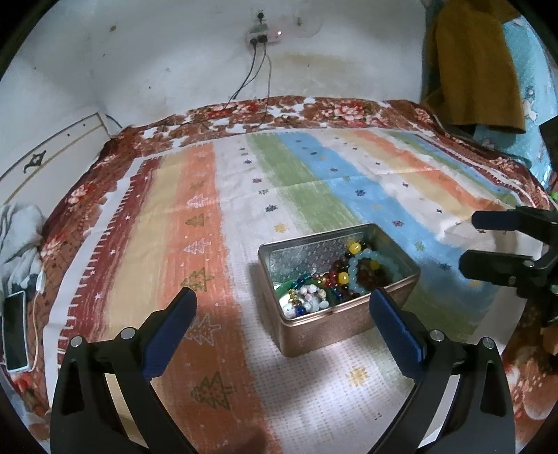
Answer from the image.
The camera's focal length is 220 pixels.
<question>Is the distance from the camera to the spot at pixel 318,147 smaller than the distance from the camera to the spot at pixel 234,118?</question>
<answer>Yep.</answer>
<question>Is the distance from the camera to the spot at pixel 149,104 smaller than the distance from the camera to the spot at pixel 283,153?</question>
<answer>Nope.</answer>
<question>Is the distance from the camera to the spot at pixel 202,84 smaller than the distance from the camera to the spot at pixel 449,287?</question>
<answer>Nope.</answer>
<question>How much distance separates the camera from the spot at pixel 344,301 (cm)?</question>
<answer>Roughly 22.5 cm.</answer>
